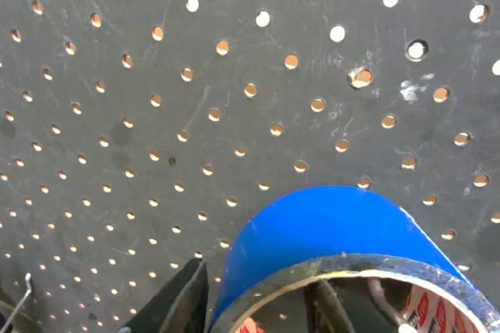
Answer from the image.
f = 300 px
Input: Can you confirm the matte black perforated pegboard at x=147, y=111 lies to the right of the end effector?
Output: nope
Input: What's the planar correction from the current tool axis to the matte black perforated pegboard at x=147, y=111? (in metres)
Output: left by 0.05 meters, up by 0.03 meters
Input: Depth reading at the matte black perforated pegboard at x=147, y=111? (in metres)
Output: 0.13 meters
